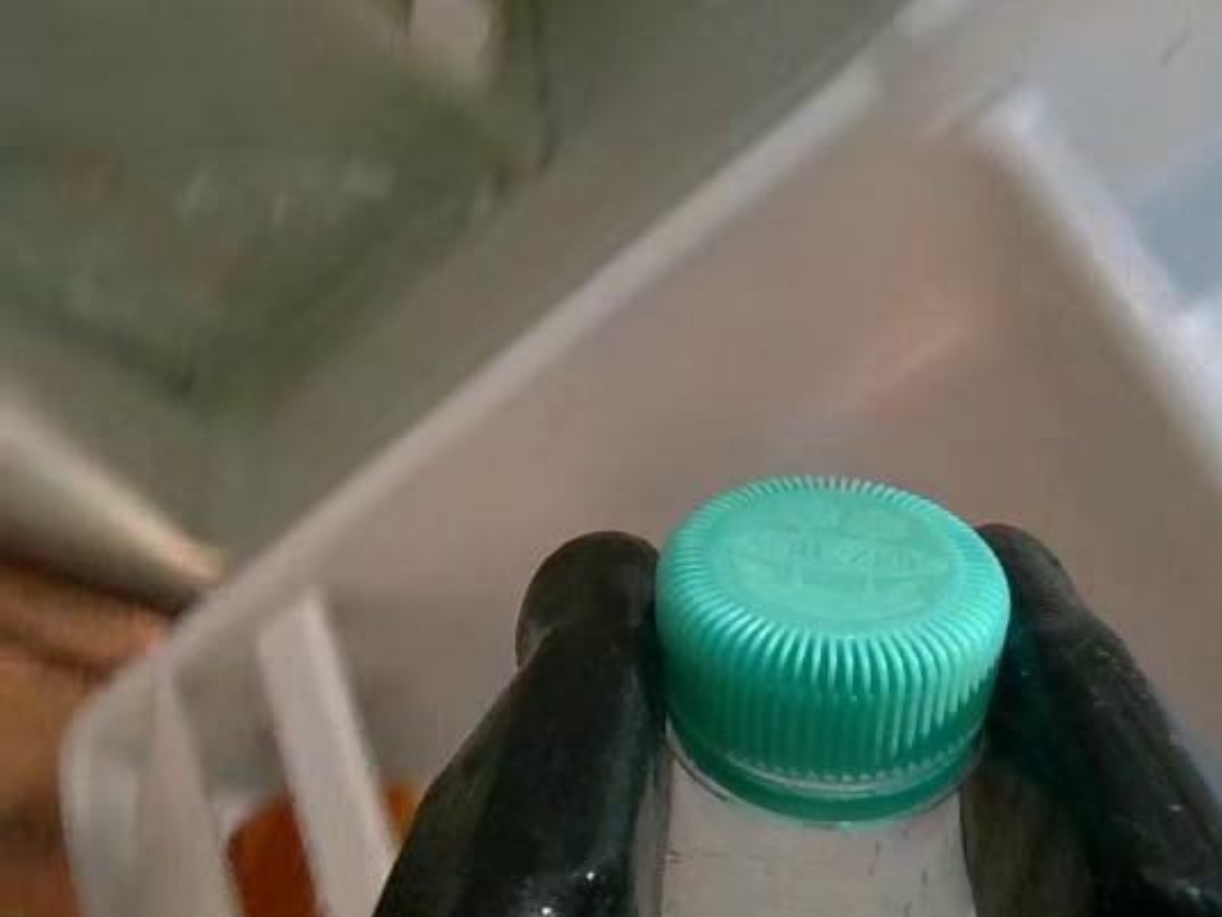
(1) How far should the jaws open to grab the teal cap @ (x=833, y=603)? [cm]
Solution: roughly 3 centimetres
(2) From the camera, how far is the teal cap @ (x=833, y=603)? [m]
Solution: roughly 0.07 metres
